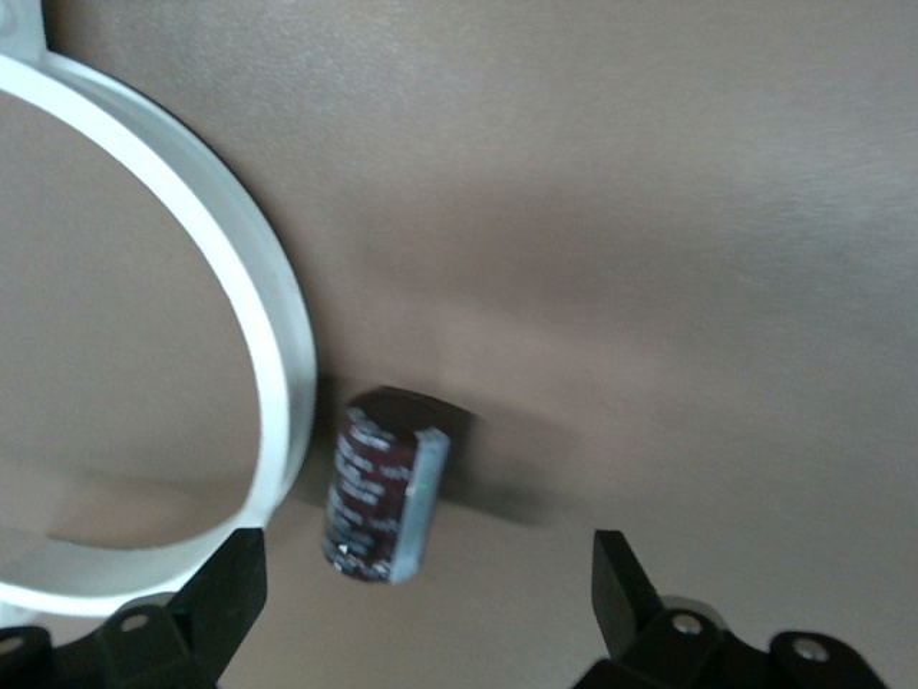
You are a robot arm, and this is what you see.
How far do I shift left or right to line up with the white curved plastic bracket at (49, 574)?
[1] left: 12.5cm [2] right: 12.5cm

[1]

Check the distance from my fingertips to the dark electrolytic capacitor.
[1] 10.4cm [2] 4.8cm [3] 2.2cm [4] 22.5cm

[2]

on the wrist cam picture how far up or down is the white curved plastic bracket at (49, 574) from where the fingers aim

Down: 1.2cm

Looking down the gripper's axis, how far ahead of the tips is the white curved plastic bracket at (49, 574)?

1.4cm

